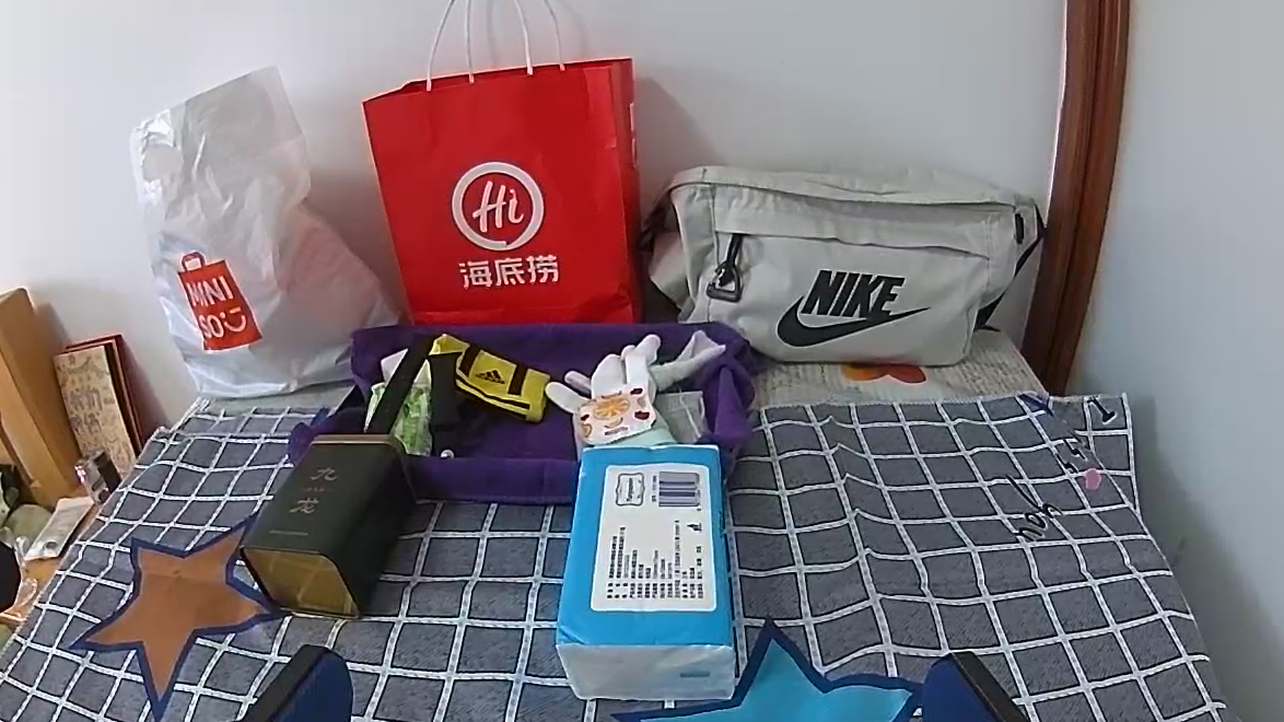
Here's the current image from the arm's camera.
the blue box at pixel 645,606 - width ... 87 mm
